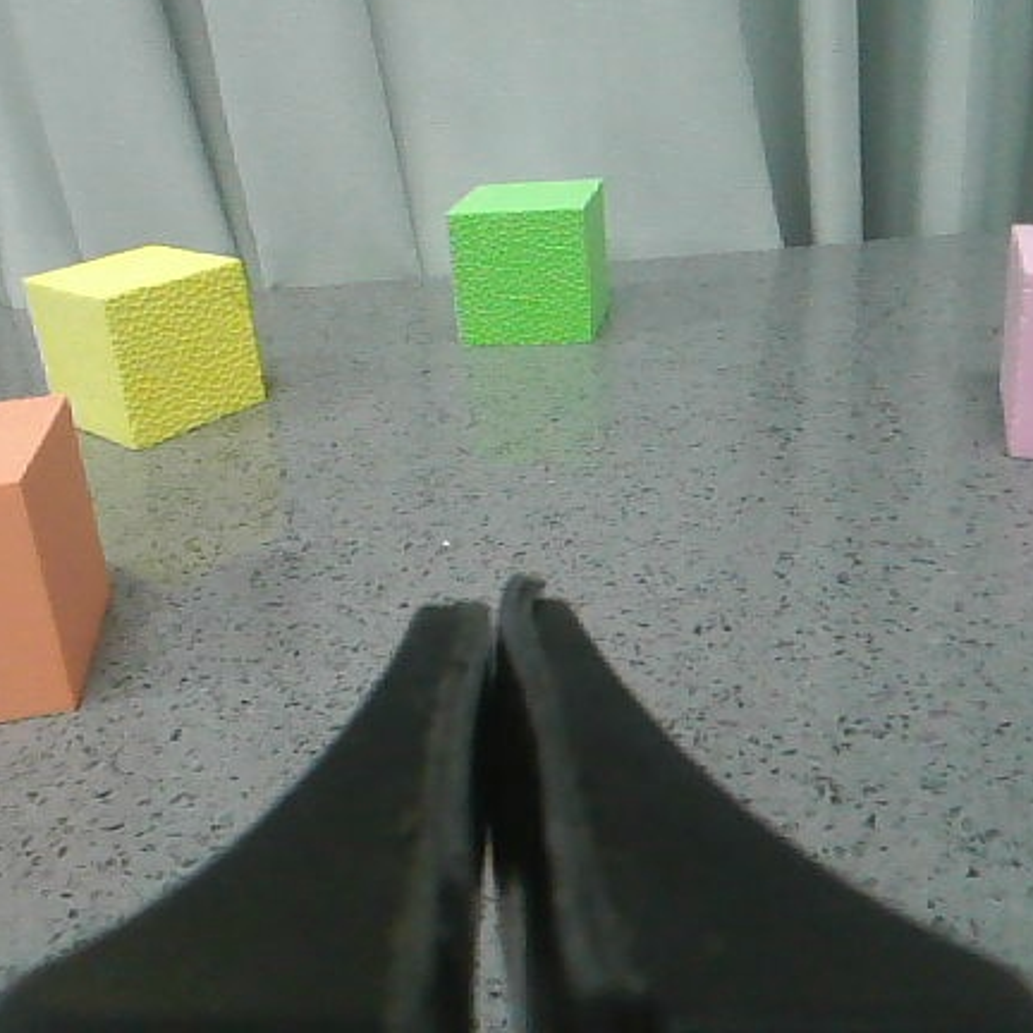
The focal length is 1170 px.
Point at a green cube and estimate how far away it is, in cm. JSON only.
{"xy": [527, 242], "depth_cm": 49.8}
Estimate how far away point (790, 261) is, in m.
0.605
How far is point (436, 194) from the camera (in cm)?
64.2
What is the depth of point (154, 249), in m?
0.489
